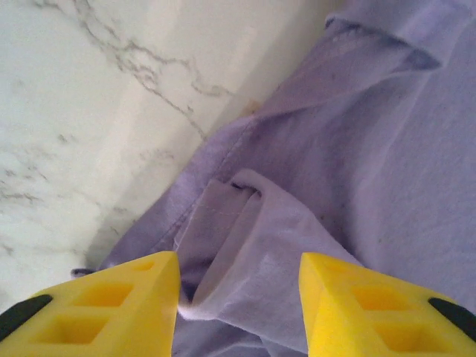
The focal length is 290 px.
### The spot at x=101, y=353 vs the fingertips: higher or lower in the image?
Lower

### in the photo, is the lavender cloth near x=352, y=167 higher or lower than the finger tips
Higher

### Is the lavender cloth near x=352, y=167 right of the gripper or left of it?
Right

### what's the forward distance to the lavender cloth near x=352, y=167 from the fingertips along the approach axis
Approx. 6.8 centimetres

